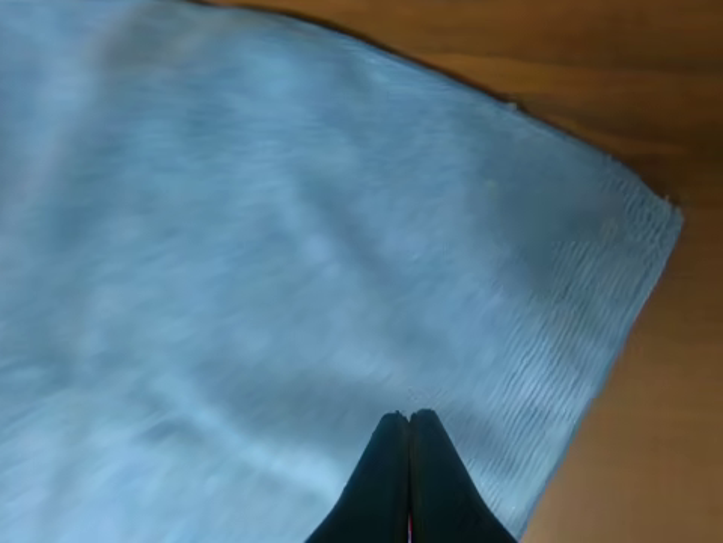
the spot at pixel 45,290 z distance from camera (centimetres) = 21.3
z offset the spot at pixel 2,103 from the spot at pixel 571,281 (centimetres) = 6.4
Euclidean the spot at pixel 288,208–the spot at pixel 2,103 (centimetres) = 13.5
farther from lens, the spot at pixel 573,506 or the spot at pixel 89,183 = spot at pixel 89,183
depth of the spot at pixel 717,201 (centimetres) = 13.3
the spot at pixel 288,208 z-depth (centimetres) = 17.6
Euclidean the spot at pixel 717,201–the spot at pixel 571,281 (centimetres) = 4.7
